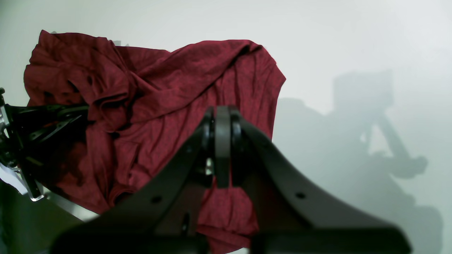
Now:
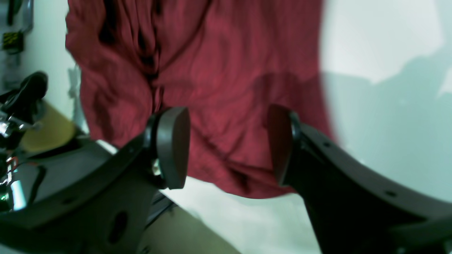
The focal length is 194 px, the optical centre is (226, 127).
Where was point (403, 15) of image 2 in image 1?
[324, 117]
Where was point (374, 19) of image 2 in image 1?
[311, 116]
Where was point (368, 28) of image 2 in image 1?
[308, 120]
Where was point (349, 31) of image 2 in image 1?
[299, 120]
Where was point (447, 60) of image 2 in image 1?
[344, 142]
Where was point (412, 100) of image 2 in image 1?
[330, 161]
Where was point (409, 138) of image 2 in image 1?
[330, 182]
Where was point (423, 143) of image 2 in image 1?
[337, 185]
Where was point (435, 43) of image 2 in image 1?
[339, 133]
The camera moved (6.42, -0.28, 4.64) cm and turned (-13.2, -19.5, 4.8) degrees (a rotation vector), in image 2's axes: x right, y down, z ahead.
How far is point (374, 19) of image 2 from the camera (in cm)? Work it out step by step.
In image 1: (311, 116)
Lens distortion: small
Without the rotation = (311, 116) rotated by (13.2, 19.5, -4.8) degrees = (412, 47)
Parallax in x = 412 − 374 = 38 px
Pixels from centre = 412 − 226 = 186 px
Depth = (focal length × move right − pixels from centre × move ahead) ÷ parallax = (194 × 6.42 − 186 × 4.64) ÷ 38 = (1245.48 − 863.04) ÷ 38 = 382.44 ÷ 38 = 10.1 cm
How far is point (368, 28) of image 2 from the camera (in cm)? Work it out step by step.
In image 1: (308, 120)
Lens distortion: small
Without the rotation = (308, 120) rotated by (13.2, 19.5, -4.8) degrees = (407, 53)
Parallax in x = 407 − 368 = 39 px
Pixels from centre = 407 − 226 = 181 px
Depth = (focal length × move right − pixels from centre × move ahead) ÷ parallax = (194 × 6.42 − 181 × 4.64) ÷ 39 = (1245.48 − 839.84) ÷ 39 = 405.64 ÷ 39 = 10.4 cm
